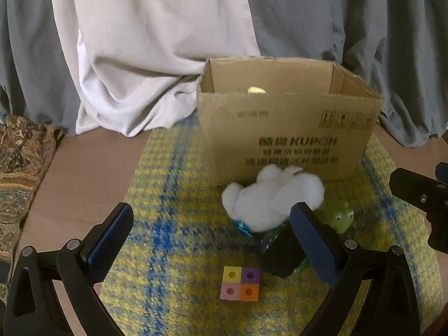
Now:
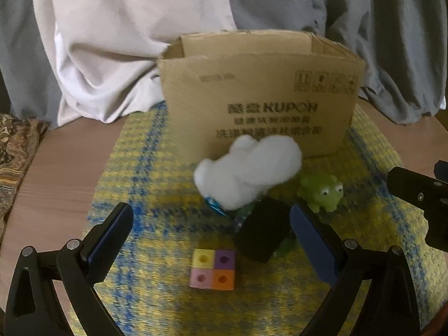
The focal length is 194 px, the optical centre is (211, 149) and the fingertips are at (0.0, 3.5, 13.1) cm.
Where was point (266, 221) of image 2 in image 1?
[290, 243]
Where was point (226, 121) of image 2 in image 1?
[256, 151]
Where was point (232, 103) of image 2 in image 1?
[264, 136]
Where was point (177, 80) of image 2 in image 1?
[215, 114]
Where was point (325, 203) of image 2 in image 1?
[337, 226]
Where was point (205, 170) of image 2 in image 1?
[233, 194]
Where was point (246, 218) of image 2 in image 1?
[273, 241]
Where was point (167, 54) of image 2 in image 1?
[202, 84]
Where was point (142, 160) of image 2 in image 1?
[168, 178]
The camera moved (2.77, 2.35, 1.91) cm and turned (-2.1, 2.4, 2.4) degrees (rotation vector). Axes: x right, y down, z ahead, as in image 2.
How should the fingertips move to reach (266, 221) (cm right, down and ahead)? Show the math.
In image 1: (290, 243)
Lens distortion: too large to triangulate
Depth ≈ 14.6 cm
Right of the camera ≈ 4.5 cm
Down from the camera ≈ 5.9 cm
Offset = (right, down, depth) - fingertips = (4.5, 5.9, 14.6) - (0.0, 3.5, 13.1) = (4.5, 2.4, 1.5) cm
Between the fingers? no
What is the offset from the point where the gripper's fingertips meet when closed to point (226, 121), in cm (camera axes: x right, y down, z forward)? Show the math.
In image 1: (256, 151)
Lens distortion: small
Without the rotation = (256, 151) rotated by (2.1, -2.4, -2.4) degrees = (247, 142)
Shift in x = 247 - 226 = 21 px
Pixels from centre = 247 - 211 = 36 px
Depth = (focal length × move right - pixels from centre × move ahead) / shift = (194 × 2.77 - 36 × 1.91) / 21 = (537.38 - 68.76) / 21 = 468.62 / 21 = 22.3 cm
Right of the camera = (x - centre x) × depth / focal length = (226 - 211) × 22.3 / 194 = 1.7 cm
Down from the camera = (y - centre y) × depth / focal length = (121 - 149) × 22.3 / 194 = -3.2 cm
Offset = (right, down, depth) - fingertips = (1.7, -3.2, 22.3) - (0.0, 3.5, 13.1) = (1.7, -6.7, 9.2) cm
Between the fingers? no
